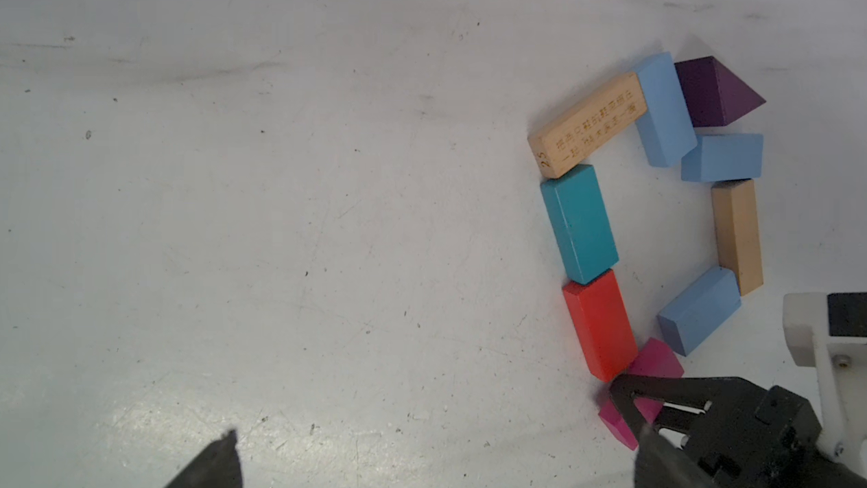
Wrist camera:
Input: How much reach is still needed along the approach axis to get level with the heart at column 579, row 223? Give it in metres.
Output: 0.167 m
Input: To grab the heart at column 579, row 223, do I steer left or right?
Output: right
